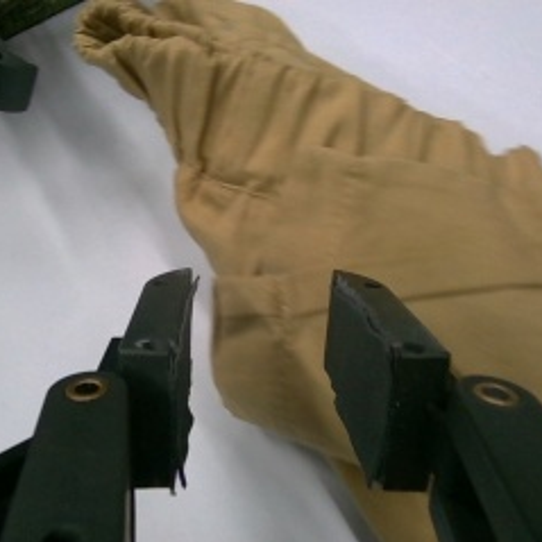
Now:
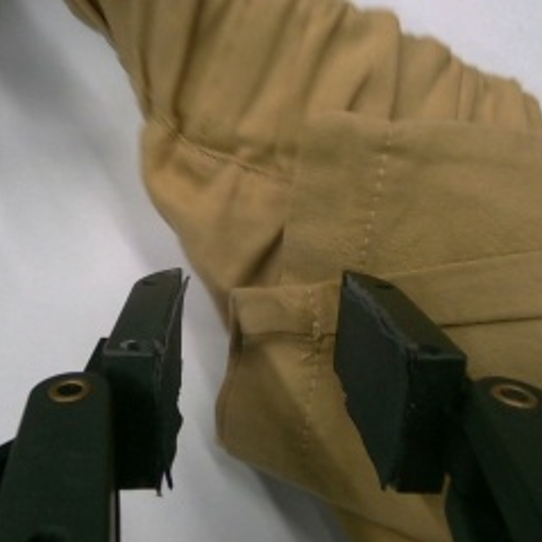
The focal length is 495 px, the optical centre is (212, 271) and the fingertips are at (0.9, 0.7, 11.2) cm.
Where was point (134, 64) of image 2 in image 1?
[169, 123]
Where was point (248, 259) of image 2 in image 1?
[255, 265]
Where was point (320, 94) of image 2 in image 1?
[305, 138]
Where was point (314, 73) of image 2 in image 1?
[300, 123]
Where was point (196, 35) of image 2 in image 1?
[213, 100]
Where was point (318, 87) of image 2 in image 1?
[303, 133]
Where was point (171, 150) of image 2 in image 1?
[197, 186]
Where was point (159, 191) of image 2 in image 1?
[189, 217]
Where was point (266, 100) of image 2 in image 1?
[266, 145]
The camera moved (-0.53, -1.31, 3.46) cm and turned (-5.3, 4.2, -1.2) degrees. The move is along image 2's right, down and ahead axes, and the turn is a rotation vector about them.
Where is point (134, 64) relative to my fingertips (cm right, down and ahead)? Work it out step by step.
In image 1: (169, 123)
Lens distortion: small
Without the rotation = (169, 123) rotated by (5.3, -4.2, 1.2) degrees = (134, 69)
Shift in y = 69 − 64 = 5 px, too small to triangulate
Depth by eye ≈ 13.1 cm
Right of the camera = (x − centre x) × depth / focal length = (134 − 212) × 13.1 / 495 = -2.1 cm
Down from the camera = (y − centre y) × depth / focal length = (64 − 271) × 13.1 / 495 = -5.5 cm
From the fingertips = (right, down, depth) − fingertips = (-2.1, -5.5, 13.1) − (0.9, 0.7, 11.2) = (-3.0, -6.2, 1.9) cm
Between the fingers? no
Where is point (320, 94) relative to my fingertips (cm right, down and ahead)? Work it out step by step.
In image 1: (305, 138)
Lens distortion: small
Without the rotation = (305, 138) rotated by (5.3, -4.2, 1.2) degrees = (273, 91)
Shift in x = 273 − 320 = -47 px
Pixels from centre = 273 − 212 = 61 px
Depth = (focal length × move right − pixels from centre × move ahead) / shift = (495 × (-0.53) − 61 × 3.46) / (-47) = (-262.35 − 211.06) / (-47) = -473.41 / (-47) = 10.1 cm
Right of the camera = (x − centre x) × depth / focal length = (320 − 212) × 10.1 / 495 = 2.2 cm
Down from the camera = (y − centre y) × depth / focal length = (94 − 271) × 10.1 / 495 = -3.6 cm
From the fingertips = (right, down, depth) − fingertips = (2.2, -3.6, 10.1) − (0.9, 0.7, 11.2) = (1.3, -4.3, -1.1) cm
Between the fingers? no
